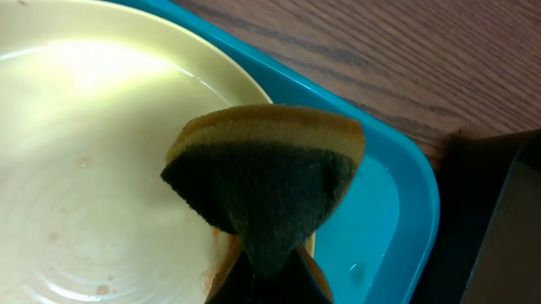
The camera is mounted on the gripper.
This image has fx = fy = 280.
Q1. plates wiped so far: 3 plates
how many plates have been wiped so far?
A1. 3 plates have been wiped so far.

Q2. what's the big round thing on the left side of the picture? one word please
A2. plate

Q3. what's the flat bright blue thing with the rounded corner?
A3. it looks like a plastic tray.

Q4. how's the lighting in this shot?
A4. dim, with a bright glare top left

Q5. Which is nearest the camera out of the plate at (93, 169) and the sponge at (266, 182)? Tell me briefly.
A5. The sponge is nearer.

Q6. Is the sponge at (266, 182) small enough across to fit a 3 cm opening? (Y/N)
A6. N

